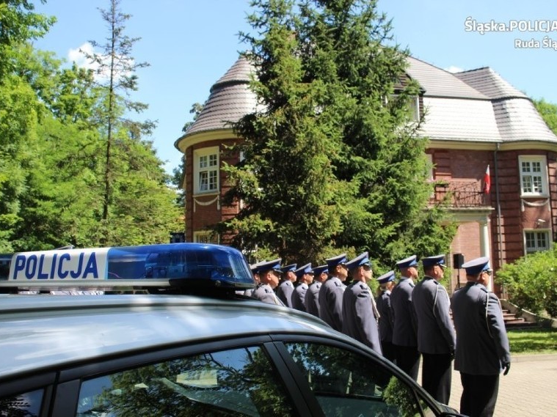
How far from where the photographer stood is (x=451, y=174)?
28.7 meters

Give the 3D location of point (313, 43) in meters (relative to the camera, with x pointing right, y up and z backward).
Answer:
(1.09, 5.11, -18.15)

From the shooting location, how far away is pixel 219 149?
2618cm

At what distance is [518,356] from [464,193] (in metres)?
16.7

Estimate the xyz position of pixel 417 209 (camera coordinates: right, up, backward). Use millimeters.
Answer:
(4232, -44, -17789)

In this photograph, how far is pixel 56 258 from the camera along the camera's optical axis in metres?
2.51

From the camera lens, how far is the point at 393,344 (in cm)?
822

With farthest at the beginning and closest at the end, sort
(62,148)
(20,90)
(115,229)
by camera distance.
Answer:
(62,148), (115,229), (20,90)

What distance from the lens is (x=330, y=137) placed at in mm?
16372

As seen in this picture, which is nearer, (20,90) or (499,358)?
(499,358)

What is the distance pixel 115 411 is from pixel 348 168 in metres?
16.0

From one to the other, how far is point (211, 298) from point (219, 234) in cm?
1459

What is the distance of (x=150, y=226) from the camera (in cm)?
2257

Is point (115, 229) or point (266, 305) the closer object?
point (266, 305)

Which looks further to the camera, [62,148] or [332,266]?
[62,148]

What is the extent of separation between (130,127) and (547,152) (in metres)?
20.7

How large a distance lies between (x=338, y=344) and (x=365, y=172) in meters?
15.0

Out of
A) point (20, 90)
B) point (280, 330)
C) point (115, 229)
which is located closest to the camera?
point (280, 330)

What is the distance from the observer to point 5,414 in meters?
1.28

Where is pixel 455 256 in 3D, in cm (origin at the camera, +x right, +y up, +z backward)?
(413, -111, -1369)

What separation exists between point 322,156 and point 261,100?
2.82 m

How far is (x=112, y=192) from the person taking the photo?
75.9 ft

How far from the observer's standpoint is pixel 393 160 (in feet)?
59.1
